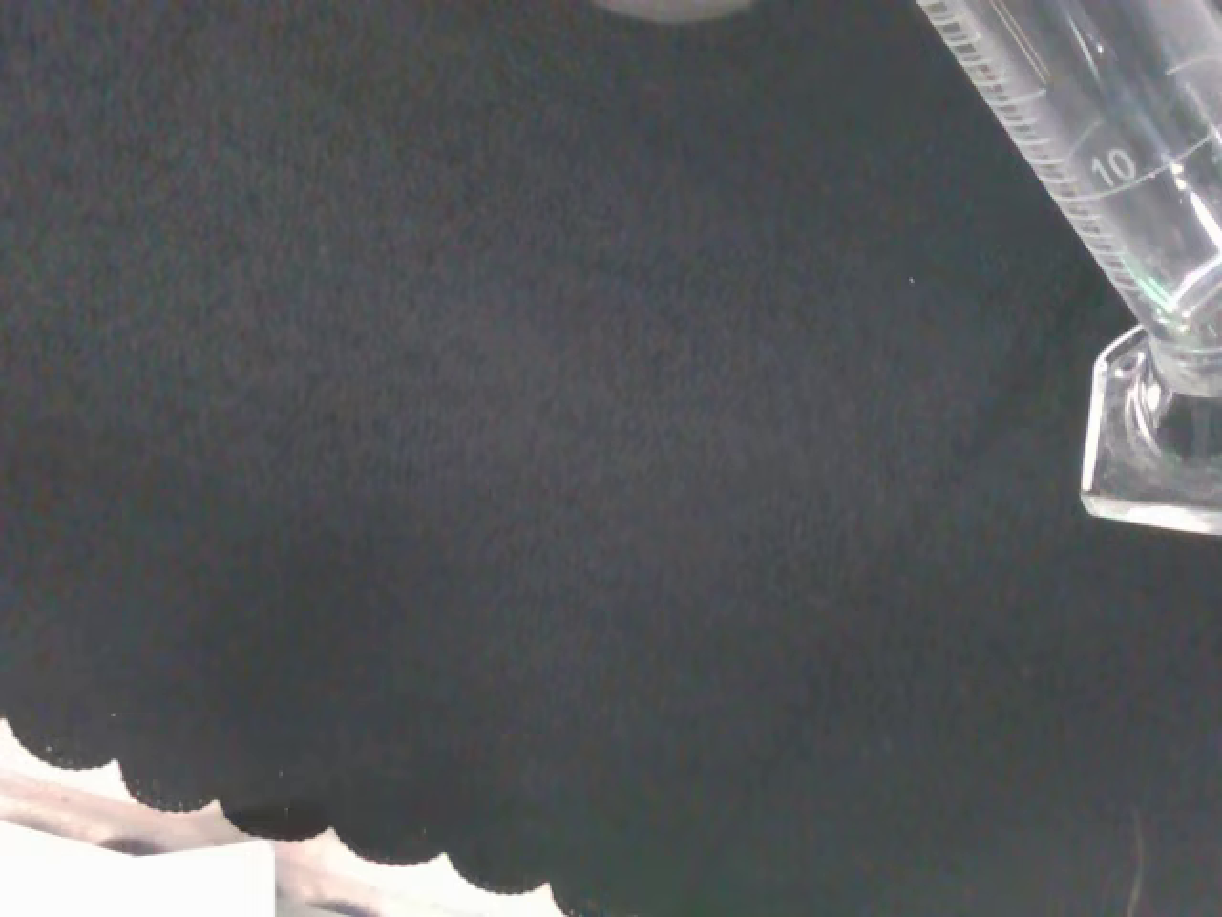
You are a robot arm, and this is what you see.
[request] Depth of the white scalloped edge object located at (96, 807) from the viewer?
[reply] Approximately 36.1 cm.
